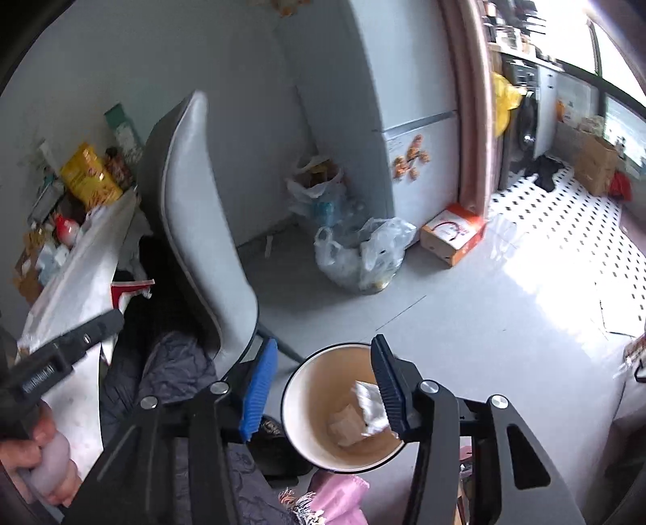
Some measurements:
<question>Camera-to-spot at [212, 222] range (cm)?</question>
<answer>40.4 cm</answer>
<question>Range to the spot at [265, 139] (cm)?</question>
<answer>101.6 cm</answer>
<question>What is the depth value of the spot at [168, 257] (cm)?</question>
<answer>64.3 cm</answer>
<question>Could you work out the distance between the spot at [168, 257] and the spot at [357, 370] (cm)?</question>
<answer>61.6 cm</answer>
